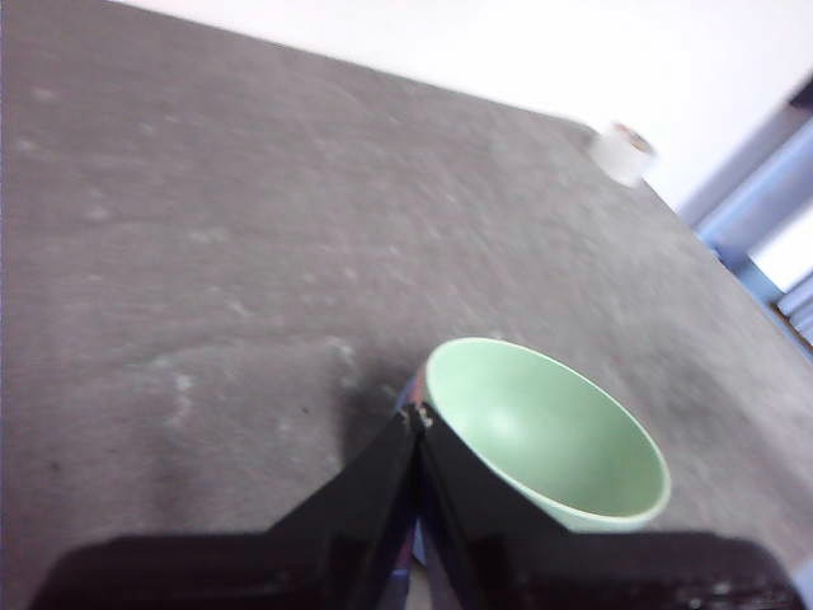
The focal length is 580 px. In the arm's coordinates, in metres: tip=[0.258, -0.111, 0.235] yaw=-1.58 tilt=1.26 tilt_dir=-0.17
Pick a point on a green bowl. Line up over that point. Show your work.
Green bowl: pixel (546, 428)
Going straight down, the gripper lands: below the image
Gap right in the image ~ 0.182 m
Gap up in the image ~ 0.171 m
Image right, in the arm's axes = (cos(yaw), sin(yaw)) = (cos(-1.58), sin(-1.58)) = (-0.009, -1.000)
Image up, in the arm's axes = (-sin(yaw), cos(yaw)) = (1.000, -0.009)
Move = gap right * image right + gap up * image up = 0.182 * (-0.009, -1.000) + 0.171 * (1.000, -0.009) = (0.169, -0.184) m
Goal = tip + move = (0.258, -0.111) + (0.169, -0.184) = (0.427, -0.295) m
Distance to move = sqrt(0.169**2 + (-0.184)**2) = 0.250 m
Lined up before moving (within 0.02 m)? 0.250 >= 0.02, so no
